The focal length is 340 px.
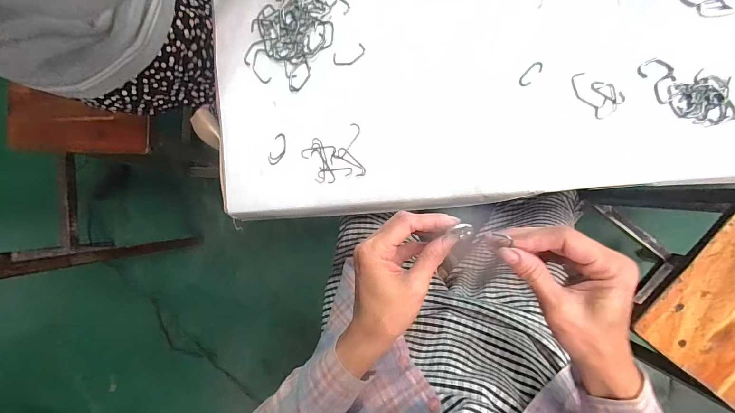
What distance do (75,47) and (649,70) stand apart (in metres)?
0.678

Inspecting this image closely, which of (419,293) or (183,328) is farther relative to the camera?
(183,328)

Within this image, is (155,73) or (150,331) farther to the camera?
(150,331)

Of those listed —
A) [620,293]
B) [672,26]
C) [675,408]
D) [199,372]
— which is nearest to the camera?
[620,293]

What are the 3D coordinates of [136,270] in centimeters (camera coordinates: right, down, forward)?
(-85.9, 23.9, 127.1)

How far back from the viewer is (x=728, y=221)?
18.75 inches

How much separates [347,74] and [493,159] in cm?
19.1

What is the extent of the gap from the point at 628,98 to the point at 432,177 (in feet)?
0.699

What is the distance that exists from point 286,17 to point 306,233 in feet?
2.686

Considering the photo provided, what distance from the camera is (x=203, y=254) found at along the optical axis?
4.121ft

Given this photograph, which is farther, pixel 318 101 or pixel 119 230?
pixel 119 230

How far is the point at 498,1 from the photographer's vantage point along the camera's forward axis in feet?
1.218

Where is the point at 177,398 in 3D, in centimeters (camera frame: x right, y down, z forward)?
(-72.0, 72.7, 129.8)

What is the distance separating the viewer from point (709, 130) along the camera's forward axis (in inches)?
13.47

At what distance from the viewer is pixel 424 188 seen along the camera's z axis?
1.258 feet

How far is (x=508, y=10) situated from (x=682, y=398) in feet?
4.269

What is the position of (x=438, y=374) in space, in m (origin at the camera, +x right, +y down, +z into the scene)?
(0.071, 0.169, 0.343)

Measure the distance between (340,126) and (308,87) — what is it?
61 millimetres

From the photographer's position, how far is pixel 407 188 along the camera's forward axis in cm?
38.5

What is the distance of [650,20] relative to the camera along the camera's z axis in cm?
34.9

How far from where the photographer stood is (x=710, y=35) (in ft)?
1.117

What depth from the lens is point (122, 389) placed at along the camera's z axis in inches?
50.82

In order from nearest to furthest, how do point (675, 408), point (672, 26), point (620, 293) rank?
point (620, 293) → point (672, 26) → point (675, 408)
